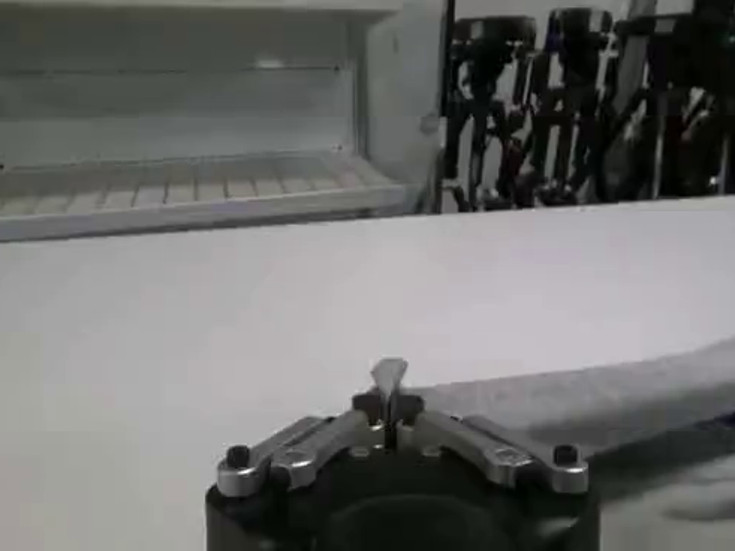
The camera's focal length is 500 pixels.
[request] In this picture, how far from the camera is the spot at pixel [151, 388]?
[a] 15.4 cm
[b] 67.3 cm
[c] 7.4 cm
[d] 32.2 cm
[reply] d
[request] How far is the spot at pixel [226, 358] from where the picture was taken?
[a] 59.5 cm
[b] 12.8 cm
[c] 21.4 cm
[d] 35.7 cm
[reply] d
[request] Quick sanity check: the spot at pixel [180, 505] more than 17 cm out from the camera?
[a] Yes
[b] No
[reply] a
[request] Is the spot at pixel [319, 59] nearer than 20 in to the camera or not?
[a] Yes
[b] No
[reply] b
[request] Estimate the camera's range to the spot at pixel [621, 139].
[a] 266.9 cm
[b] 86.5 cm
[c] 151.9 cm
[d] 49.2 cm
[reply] c
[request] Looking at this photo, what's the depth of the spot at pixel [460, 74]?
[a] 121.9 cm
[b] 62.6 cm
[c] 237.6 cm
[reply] a
